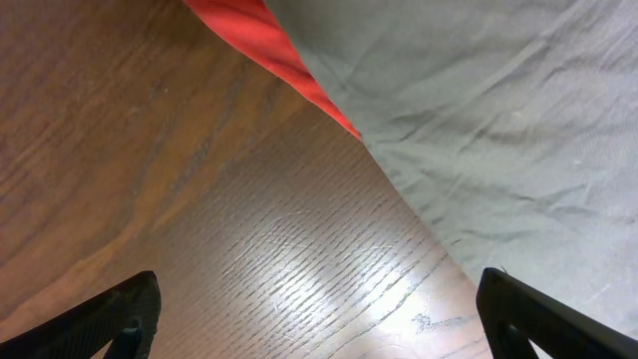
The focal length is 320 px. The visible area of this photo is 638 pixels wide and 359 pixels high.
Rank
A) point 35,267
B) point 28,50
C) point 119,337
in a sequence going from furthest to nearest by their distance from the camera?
point 35,267, point 28,50, point 119,337

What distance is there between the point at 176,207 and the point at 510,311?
0.196 meters

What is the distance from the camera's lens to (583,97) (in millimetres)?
197

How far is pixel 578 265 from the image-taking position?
0.235 m

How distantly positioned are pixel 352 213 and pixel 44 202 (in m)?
0.203

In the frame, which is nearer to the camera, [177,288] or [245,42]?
[245,42]

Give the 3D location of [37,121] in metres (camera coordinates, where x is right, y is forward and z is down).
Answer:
(-0.170, 0.196, -0.035)

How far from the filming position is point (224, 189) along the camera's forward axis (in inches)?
8.44

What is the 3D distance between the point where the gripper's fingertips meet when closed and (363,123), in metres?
0.128

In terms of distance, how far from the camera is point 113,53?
18.9 cm

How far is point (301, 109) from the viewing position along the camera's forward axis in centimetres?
20.5

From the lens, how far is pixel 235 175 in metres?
0.212

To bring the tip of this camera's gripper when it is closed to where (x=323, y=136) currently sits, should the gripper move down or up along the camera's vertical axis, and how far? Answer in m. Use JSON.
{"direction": "up", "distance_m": 0.062}

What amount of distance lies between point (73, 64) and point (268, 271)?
0.178 meters

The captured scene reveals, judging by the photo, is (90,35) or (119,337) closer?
(119,337)

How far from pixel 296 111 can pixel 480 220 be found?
0.484 ft

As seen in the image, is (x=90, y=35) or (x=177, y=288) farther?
(x=177, y=288)

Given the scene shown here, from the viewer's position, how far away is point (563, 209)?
0.726ft

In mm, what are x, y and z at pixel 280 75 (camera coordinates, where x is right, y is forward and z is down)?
(-21, 196, -62)

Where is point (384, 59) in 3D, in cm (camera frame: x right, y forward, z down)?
(3.9, 18.6, -6.8)

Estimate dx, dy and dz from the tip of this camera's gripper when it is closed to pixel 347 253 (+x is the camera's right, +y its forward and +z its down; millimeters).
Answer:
(23, 137, 19)

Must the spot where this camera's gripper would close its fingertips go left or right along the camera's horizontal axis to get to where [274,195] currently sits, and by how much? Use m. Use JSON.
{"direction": "left", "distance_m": 0.028}

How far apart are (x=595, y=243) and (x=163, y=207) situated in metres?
0.304

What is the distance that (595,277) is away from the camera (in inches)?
9.41

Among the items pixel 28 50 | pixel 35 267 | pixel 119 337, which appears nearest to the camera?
pixel 119 337

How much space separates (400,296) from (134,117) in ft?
0.728

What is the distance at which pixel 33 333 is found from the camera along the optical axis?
0.206 ft
